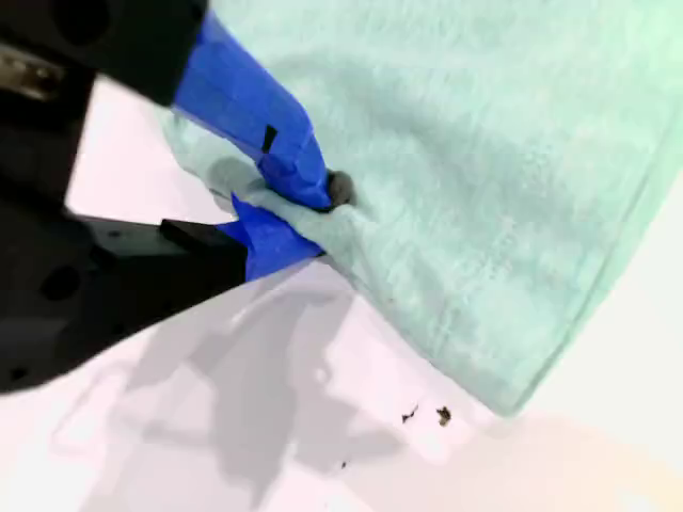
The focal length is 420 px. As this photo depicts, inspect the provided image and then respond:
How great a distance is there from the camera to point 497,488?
81 millimetres

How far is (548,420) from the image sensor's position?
82mm

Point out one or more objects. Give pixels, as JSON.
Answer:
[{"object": "tshirt", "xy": [502, 161]}]

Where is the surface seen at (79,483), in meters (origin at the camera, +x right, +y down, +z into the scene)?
(-0.080, 0.067, 0.125)

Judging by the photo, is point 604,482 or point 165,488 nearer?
point 604,482

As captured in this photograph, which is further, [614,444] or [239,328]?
[239,328]

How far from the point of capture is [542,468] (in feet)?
0.261

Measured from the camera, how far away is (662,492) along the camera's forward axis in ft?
0.232

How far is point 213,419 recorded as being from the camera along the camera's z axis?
0.365 feet

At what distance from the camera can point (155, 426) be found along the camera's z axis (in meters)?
0.119

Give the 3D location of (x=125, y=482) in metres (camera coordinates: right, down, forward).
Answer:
(-0.062, 0.063, 0.118)

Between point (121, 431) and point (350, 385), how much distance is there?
0.248 feet

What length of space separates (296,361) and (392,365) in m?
0.025

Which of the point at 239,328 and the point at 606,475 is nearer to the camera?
the point at 606,475

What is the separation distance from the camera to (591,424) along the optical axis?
0.079 meters

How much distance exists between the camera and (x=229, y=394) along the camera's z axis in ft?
0.366

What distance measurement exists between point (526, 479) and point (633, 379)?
0.028 meters

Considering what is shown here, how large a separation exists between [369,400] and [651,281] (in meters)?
0.063
